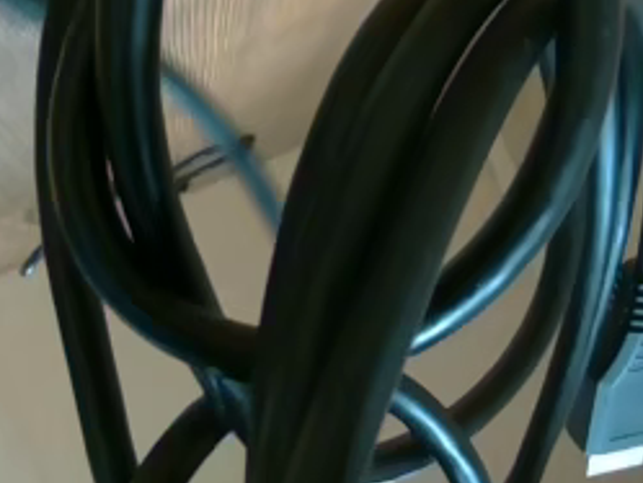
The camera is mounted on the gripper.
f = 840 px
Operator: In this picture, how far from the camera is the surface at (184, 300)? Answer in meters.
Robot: 0.096 m
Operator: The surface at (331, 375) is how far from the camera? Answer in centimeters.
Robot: 7.5 cm
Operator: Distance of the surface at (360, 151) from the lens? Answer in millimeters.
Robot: 79 mm
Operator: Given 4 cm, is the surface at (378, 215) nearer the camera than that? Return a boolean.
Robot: false
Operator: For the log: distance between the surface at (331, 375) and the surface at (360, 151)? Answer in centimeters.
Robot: 2.1 cm
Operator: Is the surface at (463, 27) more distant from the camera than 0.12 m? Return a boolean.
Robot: false
